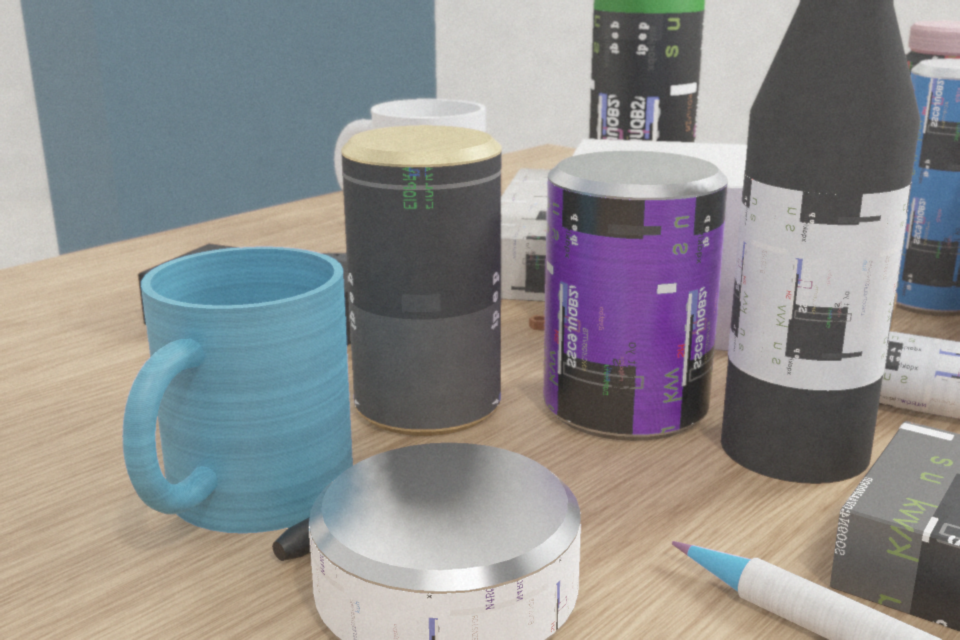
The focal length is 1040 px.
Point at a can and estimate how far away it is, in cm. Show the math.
Pixel: (445, 546)
Endpoints: (310, 541), (579, 541)
Size in pixels = 579 - 310 = 269 px
Actual size ~ 8.1 cm
Distance from the camera = focal length * actual size / size in pixels = 1040 * 8.1 / 269 = 31.3 cm
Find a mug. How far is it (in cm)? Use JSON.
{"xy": [241, 388], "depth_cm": 35.3}
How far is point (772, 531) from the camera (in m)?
0.372
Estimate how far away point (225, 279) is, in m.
0.406
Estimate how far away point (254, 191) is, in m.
2.166
